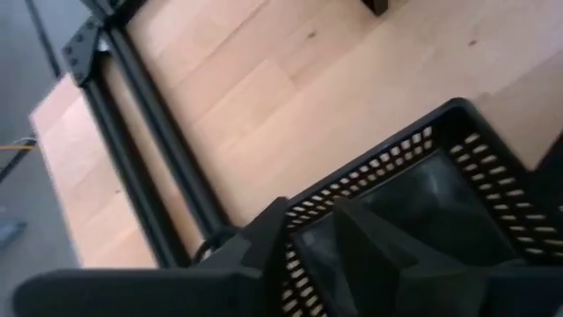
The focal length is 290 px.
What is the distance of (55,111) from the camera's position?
1.194 feet

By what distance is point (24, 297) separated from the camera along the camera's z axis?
3.6 cm

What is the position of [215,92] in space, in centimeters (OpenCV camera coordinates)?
(-6.4, -6.5, 26.6)

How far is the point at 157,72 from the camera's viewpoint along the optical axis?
30.1 centimetres

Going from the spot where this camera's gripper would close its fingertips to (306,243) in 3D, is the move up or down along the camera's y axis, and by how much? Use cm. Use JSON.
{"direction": "down", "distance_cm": 4.4}

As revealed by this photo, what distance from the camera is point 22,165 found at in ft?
5.451

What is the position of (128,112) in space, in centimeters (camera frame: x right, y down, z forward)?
(-17.0, -5.4, 31.1)

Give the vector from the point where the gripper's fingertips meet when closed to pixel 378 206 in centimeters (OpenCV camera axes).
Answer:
(5.7, 1.3, 9.1)

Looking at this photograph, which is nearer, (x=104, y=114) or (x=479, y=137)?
(x=479, y=137)

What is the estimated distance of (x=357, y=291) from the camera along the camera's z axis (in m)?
0.081

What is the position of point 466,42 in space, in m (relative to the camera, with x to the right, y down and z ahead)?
(0.125, -0.081, 0.193)

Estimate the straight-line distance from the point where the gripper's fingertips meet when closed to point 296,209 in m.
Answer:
0.076

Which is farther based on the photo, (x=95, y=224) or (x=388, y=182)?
(x=95, y=224)

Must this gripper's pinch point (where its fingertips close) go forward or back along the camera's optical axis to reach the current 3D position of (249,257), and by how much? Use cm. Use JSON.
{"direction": "back", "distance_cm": 4.8}

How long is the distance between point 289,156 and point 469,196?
0.412 feet

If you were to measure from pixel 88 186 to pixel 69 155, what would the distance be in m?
0.054

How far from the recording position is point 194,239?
261 millimetres

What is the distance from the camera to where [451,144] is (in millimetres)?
177

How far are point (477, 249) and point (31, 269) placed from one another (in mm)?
2081

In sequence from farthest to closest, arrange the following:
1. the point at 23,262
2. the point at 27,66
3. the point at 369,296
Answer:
the point at 27,66 → the point at 23,262 → the point at 369,296

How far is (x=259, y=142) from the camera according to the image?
9.39 inches

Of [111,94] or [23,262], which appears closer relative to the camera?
[111,94]

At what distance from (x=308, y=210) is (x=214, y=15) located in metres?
0.215

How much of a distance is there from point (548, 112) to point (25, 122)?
243.9cm

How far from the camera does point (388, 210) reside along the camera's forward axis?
0.198 metres

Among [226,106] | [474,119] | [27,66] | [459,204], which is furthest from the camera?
[27,66]
